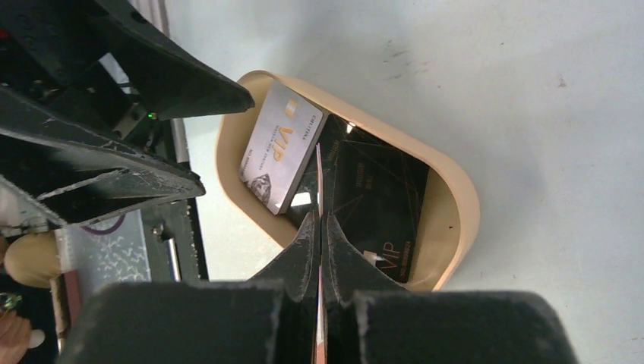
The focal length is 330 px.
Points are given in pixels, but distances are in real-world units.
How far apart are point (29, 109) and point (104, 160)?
1.31 inches

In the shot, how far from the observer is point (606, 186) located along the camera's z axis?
14.9 centimetres

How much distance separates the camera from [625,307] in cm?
14.8

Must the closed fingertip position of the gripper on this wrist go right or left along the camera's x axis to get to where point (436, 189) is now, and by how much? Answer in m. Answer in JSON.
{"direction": "right", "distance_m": 0.064}

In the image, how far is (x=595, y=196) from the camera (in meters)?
0.151

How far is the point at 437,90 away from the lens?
0.191 meters

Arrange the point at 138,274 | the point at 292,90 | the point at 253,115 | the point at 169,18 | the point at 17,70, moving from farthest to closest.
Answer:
the point at 138,274 → the point at 169,18 → the point at 253,115 → the point at 292,90 → the point at 17,70

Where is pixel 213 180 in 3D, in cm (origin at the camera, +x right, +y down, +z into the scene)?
(-11.5, -0.1, 33.8)

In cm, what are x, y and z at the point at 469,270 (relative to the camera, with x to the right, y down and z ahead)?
(8.4, 5.1, 18.9)

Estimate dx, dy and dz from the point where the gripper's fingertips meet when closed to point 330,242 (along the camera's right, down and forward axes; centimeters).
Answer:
(0.4, 0.3, -4.3)

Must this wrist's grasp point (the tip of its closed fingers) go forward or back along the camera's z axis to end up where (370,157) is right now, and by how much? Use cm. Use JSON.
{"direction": "forward", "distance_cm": 4.4}

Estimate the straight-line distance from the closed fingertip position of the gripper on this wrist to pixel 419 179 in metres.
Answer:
0.067

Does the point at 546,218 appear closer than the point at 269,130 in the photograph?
Yes

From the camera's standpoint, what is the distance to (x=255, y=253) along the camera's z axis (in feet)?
1.005

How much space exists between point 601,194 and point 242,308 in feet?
0.592

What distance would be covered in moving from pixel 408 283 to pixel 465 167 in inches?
3.07

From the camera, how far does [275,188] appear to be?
0.243 m

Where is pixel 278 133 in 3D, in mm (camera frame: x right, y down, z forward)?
(-33, -35, 236)

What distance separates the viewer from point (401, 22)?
0.200 m

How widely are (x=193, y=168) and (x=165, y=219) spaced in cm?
8.9

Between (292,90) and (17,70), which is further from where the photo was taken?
(292,90)

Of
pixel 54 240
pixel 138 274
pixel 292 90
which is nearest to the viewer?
pixel 292 90

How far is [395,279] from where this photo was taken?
0.204m

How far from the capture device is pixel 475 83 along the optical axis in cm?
17.8

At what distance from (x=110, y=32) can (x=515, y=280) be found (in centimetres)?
26.3

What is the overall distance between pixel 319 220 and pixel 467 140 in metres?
0.104
